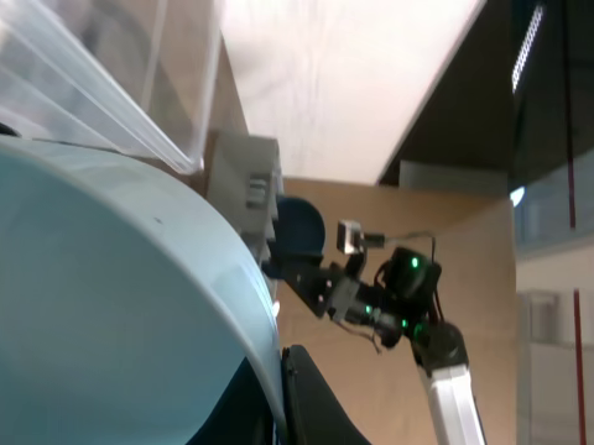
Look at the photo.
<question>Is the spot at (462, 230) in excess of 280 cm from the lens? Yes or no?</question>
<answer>no</answer>
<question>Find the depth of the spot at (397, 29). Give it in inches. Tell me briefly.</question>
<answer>The camera sees the spot at (397, 29) at a depth of 23.1 in.</answer>
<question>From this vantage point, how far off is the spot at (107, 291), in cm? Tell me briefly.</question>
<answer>The z-distance from the camera to the spot at (107, 291) is 11.9 cm.</answer>
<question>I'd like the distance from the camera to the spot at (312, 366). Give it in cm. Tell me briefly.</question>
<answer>The camera sees the spot at (312, 366) at a depth of 8.0 cm.</answer>
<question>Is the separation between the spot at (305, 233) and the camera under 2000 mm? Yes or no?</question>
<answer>yes</answer>
